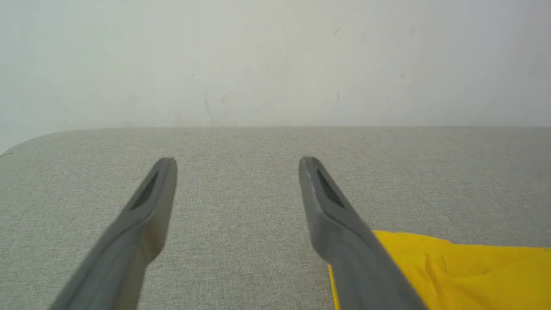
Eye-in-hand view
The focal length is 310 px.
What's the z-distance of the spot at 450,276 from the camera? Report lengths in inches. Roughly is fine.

10 in

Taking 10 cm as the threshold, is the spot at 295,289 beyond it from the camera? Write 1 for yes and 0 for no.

1

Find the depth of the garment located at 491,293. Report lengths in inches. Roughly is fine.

9 in

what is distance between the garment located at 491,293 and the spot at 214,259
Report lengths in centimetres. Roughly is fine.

20 cm

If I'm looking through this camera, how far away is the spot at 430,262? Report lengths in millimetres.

246 mm

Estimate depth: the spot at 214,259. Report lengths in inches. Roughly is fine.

10 in

